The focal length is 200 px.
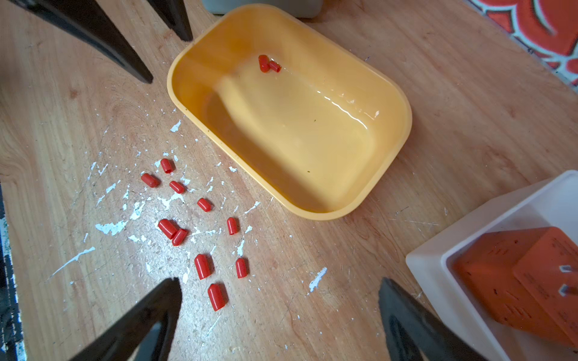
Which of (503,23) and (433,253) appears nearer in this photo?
(433,253)

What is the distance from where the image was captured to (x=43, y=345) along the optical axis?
0.688 feet

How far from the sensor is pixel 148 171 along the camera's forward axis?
0.263 meters

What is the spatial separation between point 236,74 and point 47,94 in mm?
291

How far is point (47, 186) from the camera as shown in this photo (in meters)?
0.262

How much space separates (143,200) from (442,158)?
37.7 cm

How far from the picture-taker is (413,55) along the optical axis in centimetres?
30.6

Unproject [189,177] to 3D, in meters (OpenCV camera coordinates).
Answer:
(-0.119, 0.001, 0.258)

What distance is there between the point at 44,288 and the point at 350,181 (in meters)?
0.368

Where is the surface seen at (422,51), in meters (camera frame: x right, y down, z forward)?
(0.212, -0.177, 0.307)

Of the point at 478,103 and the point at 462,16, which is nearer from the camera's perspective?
the point at 478,103

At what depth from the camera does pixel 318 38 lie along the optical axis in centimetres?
25.2

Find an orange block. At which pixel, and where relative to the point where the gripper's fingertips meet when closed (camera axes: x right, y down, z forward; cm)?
(506, 281), offset (17.9, 2.8, 6.7)

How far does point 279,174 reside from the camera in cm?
25.4

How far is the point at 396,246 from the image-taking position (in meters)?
0.225

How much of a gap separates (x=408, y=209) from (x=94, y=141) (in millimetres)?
418

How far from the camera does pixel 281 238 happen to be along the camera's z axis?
232 mm

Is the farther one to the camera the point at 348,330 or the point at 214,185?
the point at 214,185
